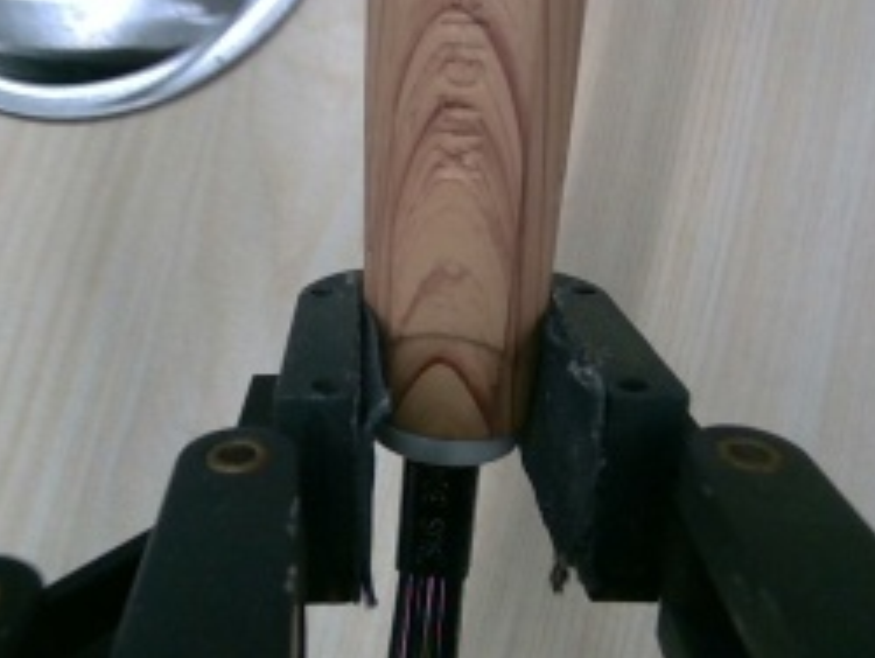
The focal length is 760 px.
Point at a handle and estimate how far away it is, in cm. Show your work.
Location: (477, 159)
Opposite edges: (367, 151), (566, 162)
Span in the image = √((566 − 367)² + (162 − 151)²) = 199 px
True span ≈ 2.3 cm
Depth = focal length × true span ÷ span in the image = 760 × 2.3 ÷ 199 = 8.8 cm
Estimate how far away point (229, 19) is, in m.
0.22
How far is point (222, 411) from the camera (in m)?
0.20
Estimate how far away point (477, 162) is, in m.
0.08
